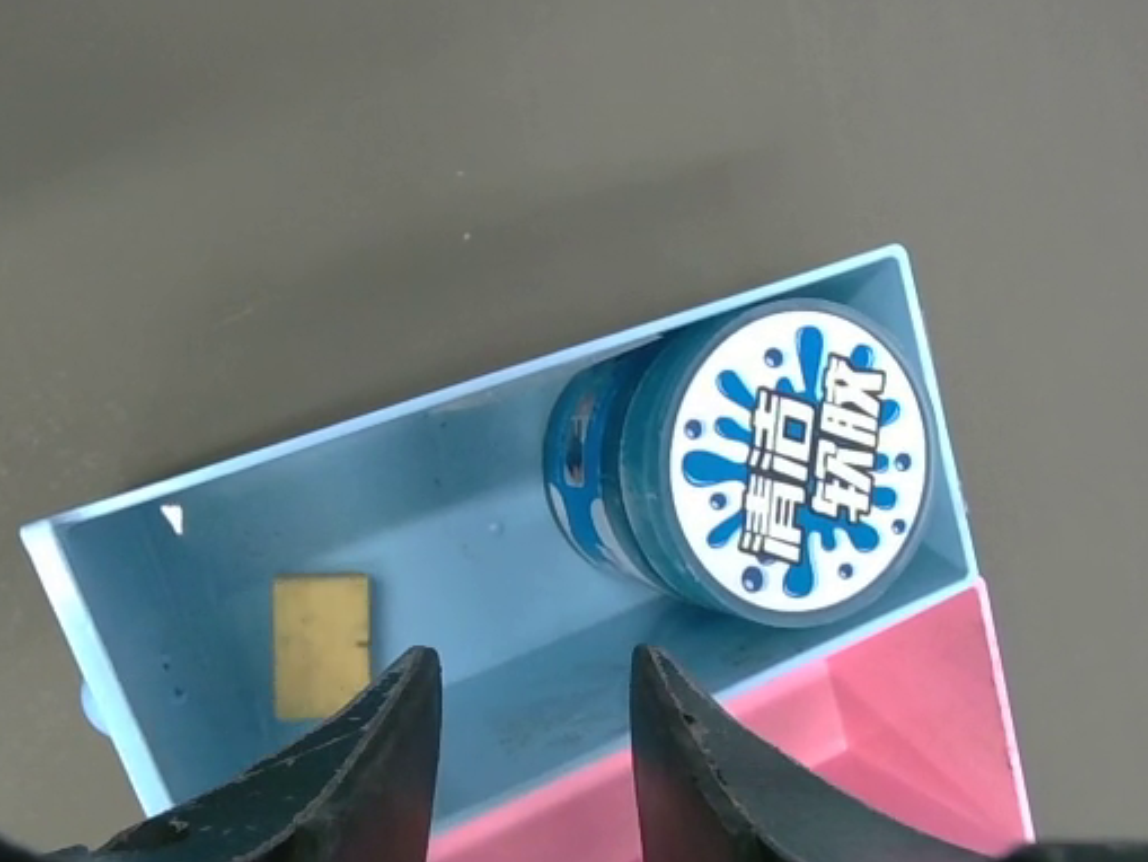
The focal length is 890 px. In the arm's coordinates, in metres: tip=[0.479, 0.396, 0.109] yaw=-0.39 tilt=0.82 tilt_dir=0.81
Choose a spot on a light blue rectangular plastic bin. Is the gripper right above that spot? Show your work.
Light blue rectangular plastic bin: at (447, 572)
Spot straight below the gripper: (425, 588)
Offset right in the image ≈ 0.006 m
Offset up in the image ≈ 0.004 m
Image right, in the arm's axes = (cos(yaw), sin(yaw)) = (cos(-0.39), sin(-0.39)) = (0.925, -0.380)
Image up, in the arm's axes = (-sin(yaw), cos(yaw)) = (0.380, 0.925)
Move = offset right * image right + offset up * image up = 0.006 * (0.925, -0.380) + 0.004 * (0.380, 0.925) = (0.007, 0.001) m
Goal = tip + move = (0.479, 0.396) + (0.007, 0.001) = (0.486, 0.397) m
Distance to move = sqrt(0.007^2 + 0.001^2) = 0.007 m
Lined up (within 0.02 m)? 0.007 < 0.02, so yes
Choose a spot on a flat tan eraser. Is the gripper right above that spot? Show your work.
Flat tan eraser: at (321, 641)
Spot straight below the gripper: (425, 588)
Offset right in the image ≈ -0.026 m
Offset up in the image ≈ -0.010 m
Image right, in the arm's axes = (cos(yaw), sin(yaw)) = (cos(-0.39), sin(-0.39)) = (0.925, -0.380)
Image up, in the arm's axes = (-sin(yaw), cos(yaw)) = (0.380, 0.925)
Move = offset right * image right + offset up * image up = -0.026 * (0.925, -0.380) + (-0.010) * (0.380, 0.925) = (-0.028, 0.001) m
Goal = tip + move = (0.479, 0.396) + (-0.028, 0.001) = (0.451, 0.397) m
Distance to move = sqrt((-0.028)^2 + 0.001^2) = 0.028 m
Lined up (within 0.02 m)? 0.028 >= 0.02, so no
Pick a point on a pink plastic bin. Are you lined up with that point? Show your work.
Pink plastic bin: at (896, 743)
Spot straight below the gripper: (425, 588)
Offset right in the image ≈ 0.127 m
Offset up in the image ≈ -0.046 m
Image right, in the arm's axes = (cos(yaw), sin(yaw)) = (cos(-0.39), sin(-0.39)) = (0.925, -0.380)
Image up, in the arm's axes = (-sin(yaw), cos(yaw)) = (0.380, 0.925)
Move = offset right * image right + offset up * image up = 0.127 * (0.925, -0.380) + (-0.046) * (0.380, 0.925) = (0.100, -0.091) m
Goal = tip + move = (0.479, 0.396) + (0.100, -0.091) = (0.579, 0.305) m
Distance to move = sqrt(0.100^2 + (-0.091)^2) = 0.135 m
Lined up (within 0.02 m)? 0.135 >= 0.02, so no
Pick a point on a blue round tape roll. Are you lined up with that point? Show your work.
Blue round tape roll: at (795, 459)
Spot straight below the gripper: (425, 588)
Offset right in the image ≈ 0.055 m
Offset up in the image ≈ 0.035 m
Image right, in the arm's axes = (cos(yaw), sin(yaw)) = (cos(-0.39), sin(-0.39)) = (0.925, -0.380)
Image up, in the arm's axes = (-sin(yaw), cos(yaw)) = (0.380, 0.925)
Move = offset right * image right + offset up * image up = 0.055 * (0.925, -0.380) + 0.035 * (0.380, 0.925) = (0.064, 0.011) m
Goal = tip + move = (0.479, 0.396) + (0.064, 0.011) = (0.543, 0.407) m
Distance to move = sqrt(0.064^2 + 0.011^2) = 0.065 m
Lined up (within 0.02 m)? 0.065 >= 0.02, so no
